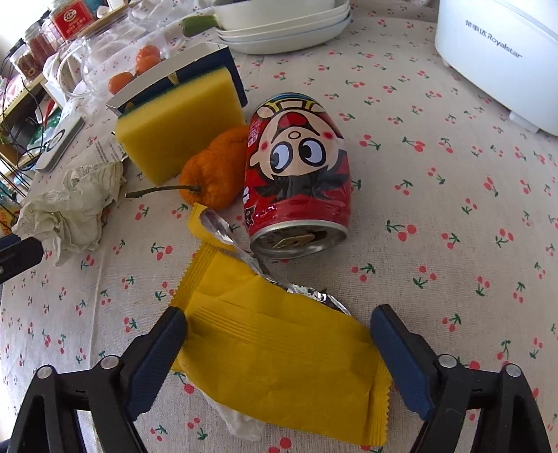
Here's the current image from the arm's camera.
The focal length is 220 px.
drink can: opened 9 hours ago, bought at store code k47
Q1. How far are the torn yellow wrapper located at (279, 348) and the spot located at (212, 174) from each other (centimetres)?
A1. Looks like 10.4 centimeters.

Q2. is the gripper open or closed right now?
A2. open, around the yellow wrapper

Q3. Looking at this photo, is the spot located at (212, 174) farther from the camera than the red drink can located at (296, 167)?
A3. Yes

Q4. For the yellow sponge located at (181, 128) and the torn yellow wrapper located at (279, 348), whose distance to the camera is larger?
A4. The yellow sponge is the more distant one.

Q5. Between the red drink can located at (296, 167) and the yellow sponge located at (181, 128), how far is it (centimetres)?
A5. About 9.2 centimeters, straight-line.

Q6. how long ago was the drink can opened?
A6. 9 hours ago

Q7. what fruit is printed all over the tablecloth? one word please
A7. cherries

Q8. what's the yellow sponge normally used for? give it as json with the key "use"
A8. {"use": "cleaning and scrubbing dishes"}

